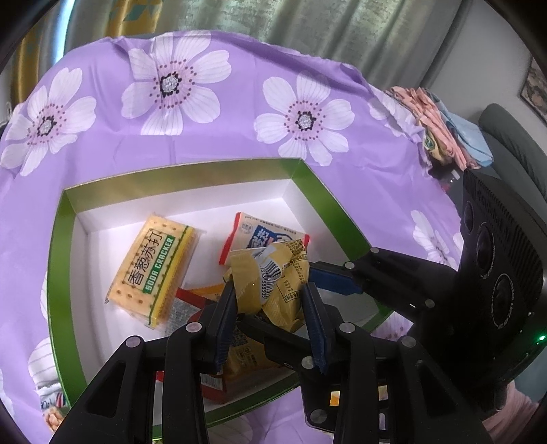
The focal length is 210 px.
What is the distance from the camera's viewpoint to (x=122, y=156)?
0.252 m

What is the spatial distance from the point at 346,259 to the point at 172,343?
19.5 cm

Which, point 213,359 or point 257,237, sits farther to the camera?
point 257,237

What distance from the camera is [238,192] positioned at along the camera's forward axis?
0.245 m

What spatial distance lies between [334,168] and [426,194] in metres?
0.428

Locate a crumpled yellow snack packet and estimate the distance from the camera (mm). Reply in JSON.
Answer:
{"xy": [274, 283], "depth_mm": 120}

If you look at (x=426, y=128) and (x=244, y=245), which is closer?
(x=244, y=245)

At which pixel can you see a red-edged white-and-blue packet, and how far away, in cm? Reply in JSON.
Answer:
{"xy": [260, 236], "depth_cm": 22.8}

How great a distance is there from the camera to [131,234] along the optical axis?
7.50 inches

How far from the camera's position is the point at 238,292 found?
0.360 feet

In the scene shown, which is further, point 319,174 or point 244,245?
point 319,174

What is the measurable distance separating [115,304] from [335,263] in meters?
0.236

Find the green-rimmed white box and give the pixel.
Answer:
(58,273)

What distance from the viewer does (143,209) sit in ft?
0.626

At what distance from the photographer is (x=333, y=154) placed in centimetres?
42.8

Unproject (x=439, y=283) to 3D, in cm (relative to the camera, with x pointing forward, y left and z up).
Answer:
(10.1, -10.9, -3.2)

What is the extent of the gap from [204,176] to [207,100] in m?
0.249

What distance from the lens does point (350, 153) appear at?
45.0cm

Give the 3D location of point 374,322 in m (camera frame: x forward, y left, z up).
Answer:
(0.157, -0.089, -0.077)

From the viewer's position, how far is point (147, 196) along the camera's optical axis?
182 millimetres

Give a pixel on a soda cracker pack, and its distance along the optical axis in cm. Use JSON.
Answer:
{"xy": [154, 270], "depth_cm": 16.4}
